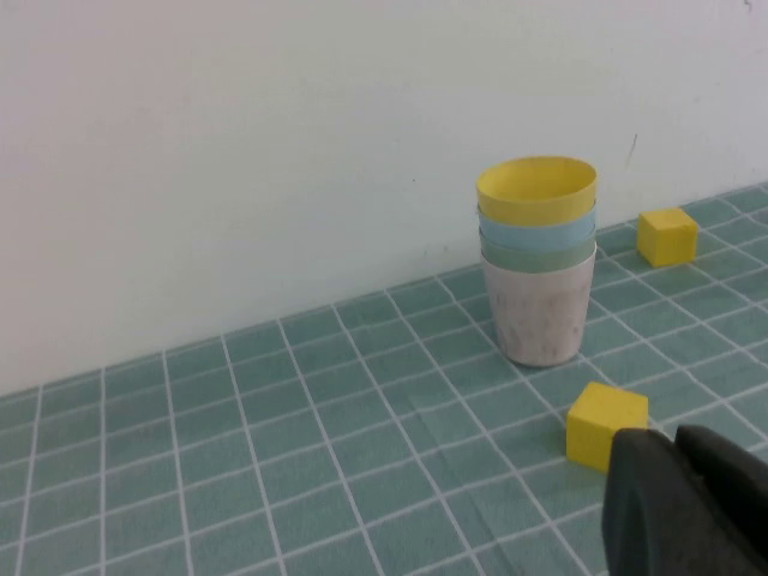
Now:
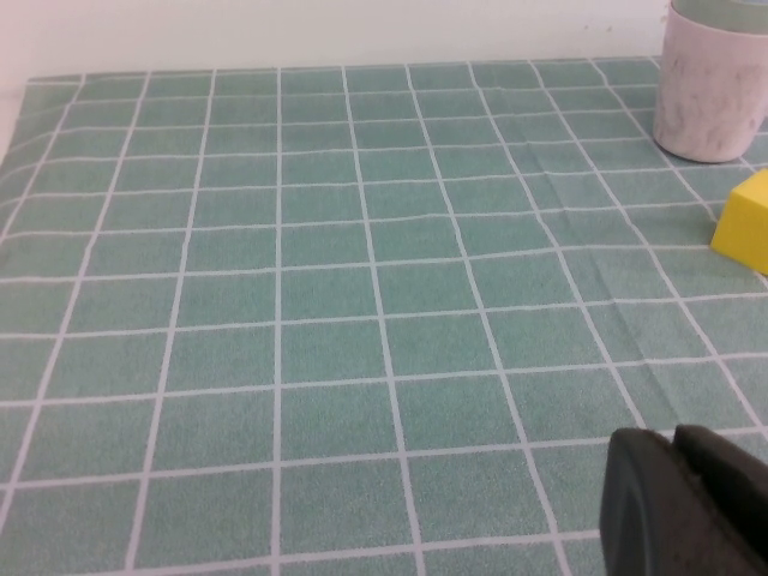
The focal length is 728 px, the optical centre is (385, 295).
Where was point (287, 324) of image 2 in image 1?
out of view
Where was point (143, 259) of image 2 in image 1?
out of view
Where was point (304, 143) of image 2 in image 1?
[197, 432]
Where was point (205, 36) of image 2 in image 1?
[88, 342]
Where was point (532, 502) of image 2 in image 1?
out of view
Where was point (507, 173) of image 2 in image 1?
[385, 419]
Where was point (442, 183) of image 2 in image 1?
[329, 444]
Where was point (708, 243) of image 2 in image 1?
[564, 454]
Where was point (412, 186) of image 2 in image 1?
[303, 456]
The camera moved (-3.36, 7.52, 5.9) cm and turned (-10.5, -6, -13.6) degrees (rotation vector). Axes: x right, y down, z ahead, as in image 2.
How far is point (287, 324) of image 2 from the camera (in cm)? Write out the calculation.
Same point in image 1: out of view, so can't triangulate
Depth by eye ≈ 35.0 cm
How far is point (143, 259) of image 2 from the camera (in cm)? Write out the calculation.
Same point in image 1: out of view, so can't triangulate
Depth by eye ≈ 38.8 cm
